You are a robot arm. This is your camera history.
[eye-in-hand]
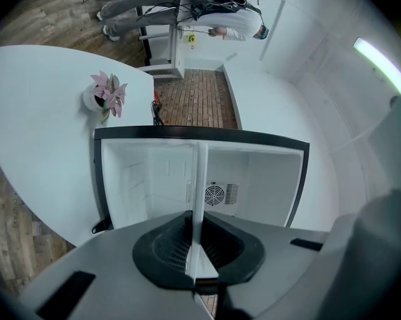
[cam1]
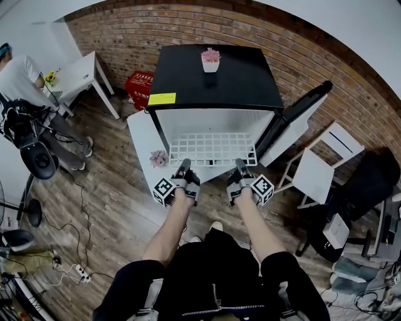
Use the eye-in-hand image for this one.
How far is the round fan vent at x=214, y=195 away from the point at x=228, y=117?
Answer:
102.9cm.
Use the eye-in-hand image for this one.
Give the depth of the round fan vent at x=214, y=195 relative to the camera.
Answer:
38.0cm.
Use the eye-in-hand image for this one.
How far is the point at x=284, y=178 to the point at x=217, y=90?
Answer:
154.6cm.
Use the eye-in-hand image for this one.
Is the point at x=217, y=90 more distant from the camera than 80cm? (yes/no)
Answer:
Yes.
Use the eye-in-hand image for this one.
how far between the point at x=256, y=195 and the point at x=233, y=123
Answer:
97.5cm.
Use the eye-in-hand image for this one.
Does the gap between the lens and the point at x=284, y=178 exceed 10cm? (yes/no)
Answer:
Yes.
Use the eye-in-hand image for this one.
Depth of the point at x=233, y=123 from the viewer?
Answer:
112.5cm.
